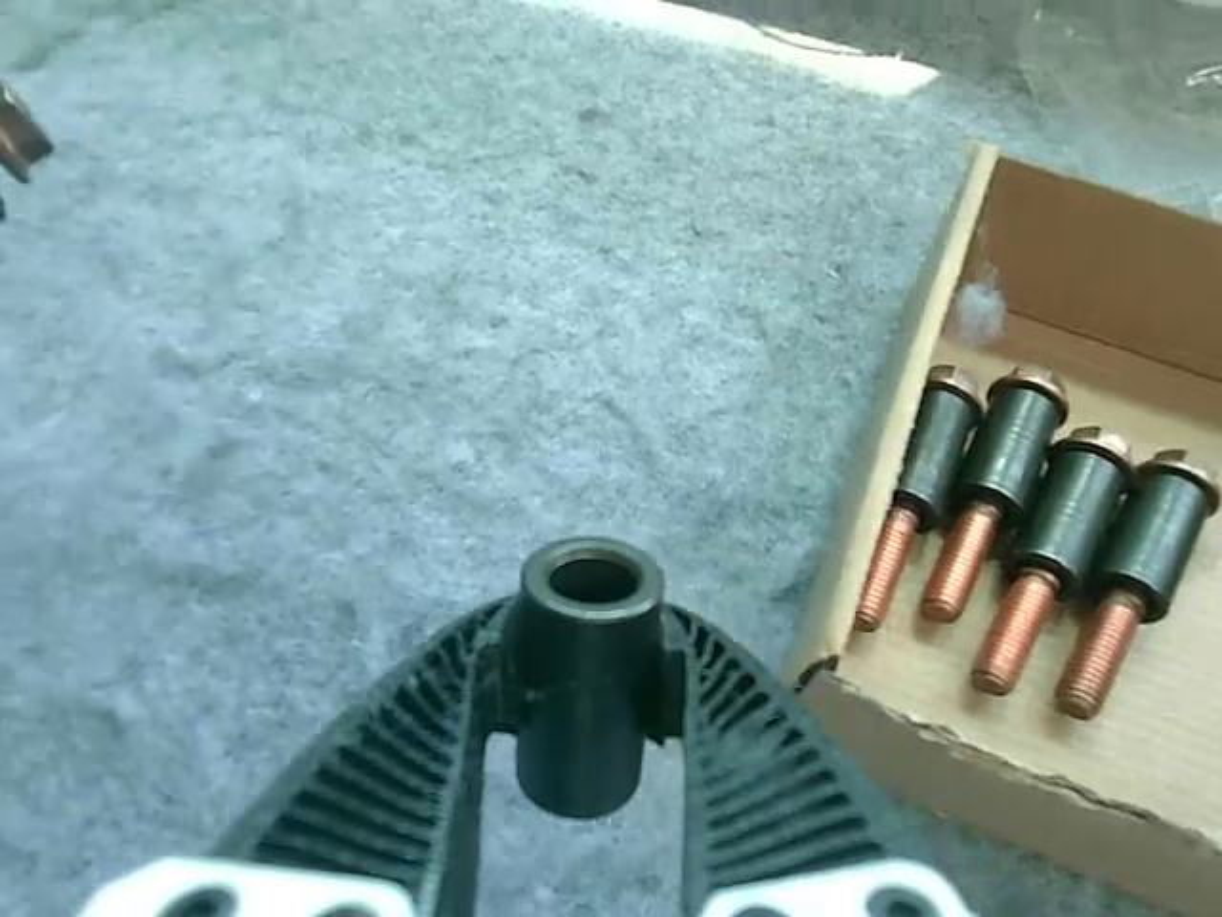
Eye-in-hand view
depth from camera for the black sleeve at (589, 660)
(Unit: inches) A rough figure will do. ~4 inches
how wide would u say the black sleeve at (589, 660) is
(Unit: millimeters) ~22 millimeters
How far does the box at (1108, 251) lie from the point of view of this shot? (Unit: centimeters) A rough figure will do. ~23 centimeters
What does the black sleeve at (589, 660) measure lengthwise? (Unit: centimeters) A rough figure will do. ~4 centimeters
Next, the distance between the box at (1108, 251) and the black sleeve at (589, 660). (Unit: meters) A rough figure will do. ~0.20 meters
